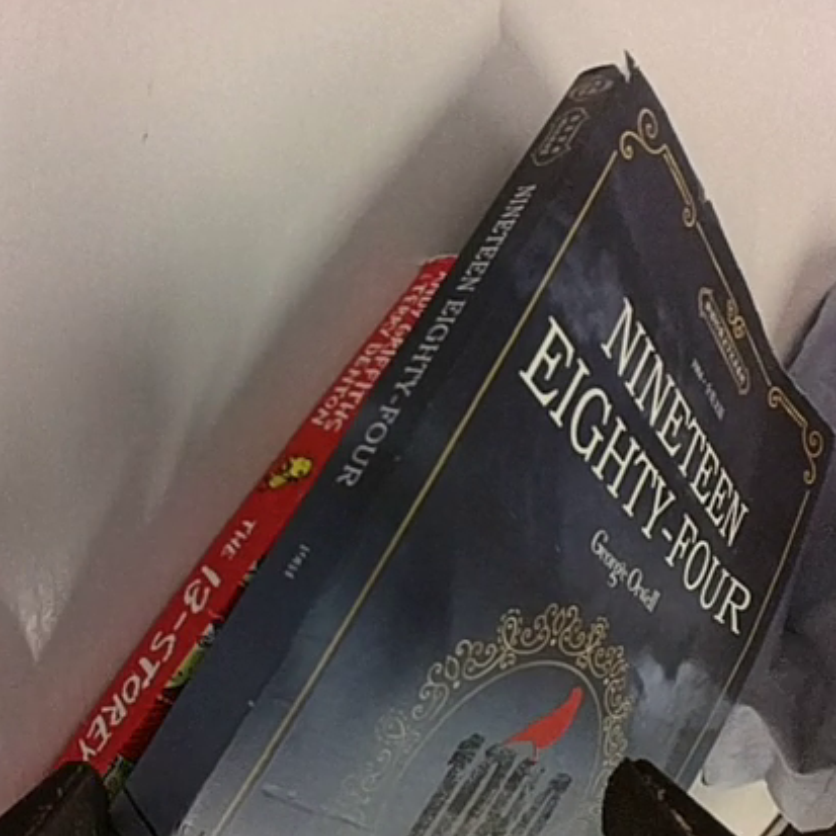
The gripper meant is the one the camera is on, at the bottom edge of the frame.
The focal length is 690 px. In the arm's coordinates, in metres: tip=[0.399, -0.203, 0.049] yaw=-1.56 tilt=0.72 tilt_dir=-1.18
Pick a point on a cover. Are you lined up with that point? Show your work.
Cover: pixel (519, 598)
Where the gripper would land, going straight down: (321, 762)
Gap right in the image ≈ 0.044 m
Gap up in the image ≈ 0.018 m
Image right, in the arm's axes = (cos(yaw), sin(yaw)) = (cos(-1.56), sin(-1.56)) = (0.011, -1.000)
Image up, in the arm's axes = (-sin(yaw), cos(yaw)) = (1.000, 0.011)
Move = gap right × image right + gap up × image up = 0.044 × (0.011, -1.000) + 0.018 × (1.000, 0.011) = (0.018, -0.044) m
New position = tip + move = (0.399, -0.203) + (0.018, -0.044) = (0.417, -0.247) m
Distance to move = √(0.018² + (-0.044)²) = 0.048 m
Lined up (within 0.02 m)? 0.048 ≥ 0.02, so no
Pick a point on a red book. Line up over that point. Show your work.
Red book: pixel (120, 725)
Where the gripper would land, going straight down: (321, 762)
Gap right in the image ≈ -0.025 m
Gap up in the image ≈ 0.004 m
Image right, in the arm's axes = (cos(yaw), sin(yaw)) = (cos(-1.56), sin(-1.56)) = (0.011, -1.000)
Image up, in the arm's axes = (-sin(yaw), cos(yaw)) = (1.000, 0.011)
Move = gap right × image right + gap up × image up = -0.025 × (0.011, -1.000) + 0.004 × (1.000, 0.011) = (0.004, 0.025) m
New position = tip + move = (0.399, -0.203) + (0.004, 0.025) = (0.403, -0.178) m
Distance to move = √(0.004² + 0.025²) = 0.025 m
Lined up before the move (within 0.02 m)? 0.025 ≥ 0.02, so no
